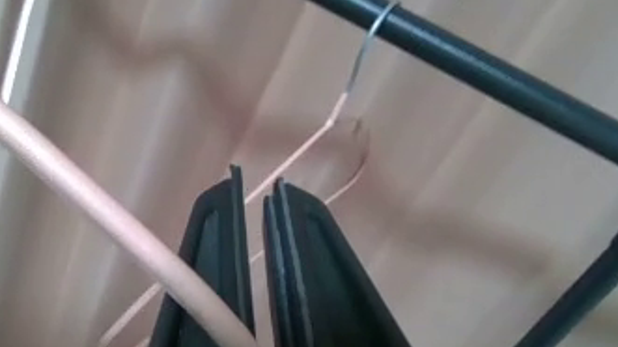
From the lens, the surface at (355,222) is about 647 millimeters away.
From where the picture was taken, the surface at (428,286) is about 649 millimeters away.
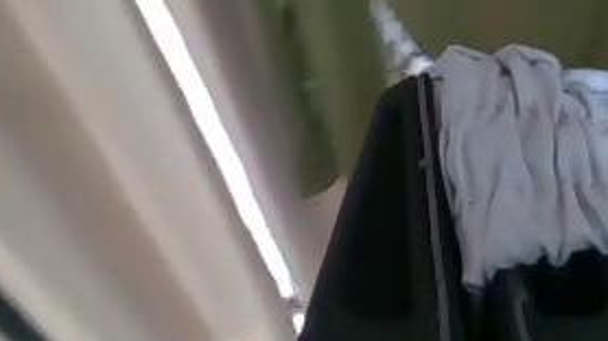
From the lens, the surface at (55,62) is about 655 millimeters away.
From where the picture was taken, the surface at (278,245) is about 811 millimeters away.
